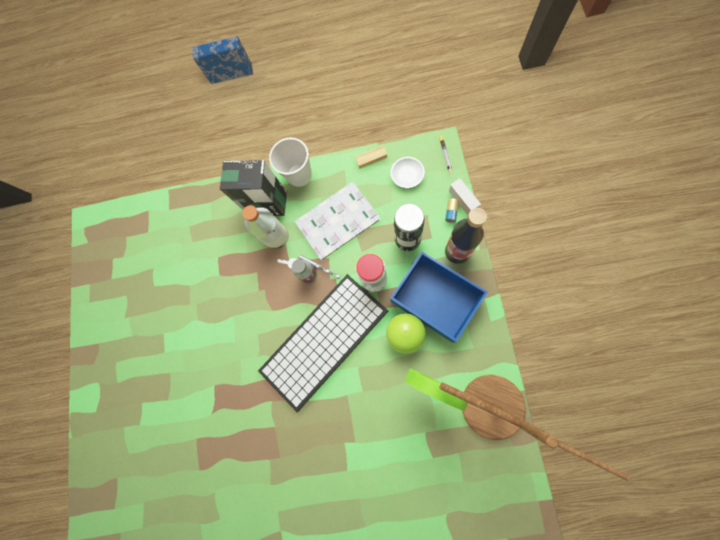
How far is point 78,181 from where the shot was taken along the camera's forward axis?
6.977 ft

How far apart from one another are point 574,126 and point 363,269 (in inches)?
68.18

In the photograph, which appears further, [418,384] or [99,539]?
[99,539]

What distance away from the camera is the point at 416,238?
774 millimetres

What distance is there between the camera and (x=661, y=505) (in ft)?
4.884

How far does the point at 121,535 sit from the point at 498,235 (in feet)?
5.652

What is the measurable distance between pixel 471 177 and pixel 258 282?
53.81 inches

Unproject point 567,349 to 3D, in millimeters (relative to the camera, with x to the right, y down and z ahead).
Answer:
(930, 357, 1651)

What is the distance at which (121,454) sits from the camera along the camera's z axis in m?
0.840

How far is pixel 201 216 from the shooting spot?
94.8cm

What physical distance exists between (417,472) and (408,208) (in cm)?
54.7

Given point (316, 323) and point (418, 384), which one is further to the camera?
point (316, 323)

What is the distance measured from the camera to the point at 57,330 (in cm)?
194.0

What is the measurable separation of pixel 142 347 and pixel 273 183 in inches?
20.02

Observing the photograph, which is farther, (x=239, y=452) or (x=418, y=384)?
(x=239, y=452)

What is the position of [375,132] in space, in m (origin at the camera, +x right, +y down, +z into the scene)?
(0.085, -0.740, 1.987)

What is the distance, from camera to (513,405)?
2.497 feet

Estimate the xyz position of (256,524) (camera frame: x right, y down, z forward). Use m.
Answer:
(-0.220, 0.538, 0.779)

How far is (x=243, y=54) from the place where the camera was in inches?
79.53

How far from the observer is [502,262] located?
176.5cm

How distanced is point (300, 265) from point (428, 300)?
0.299 meters
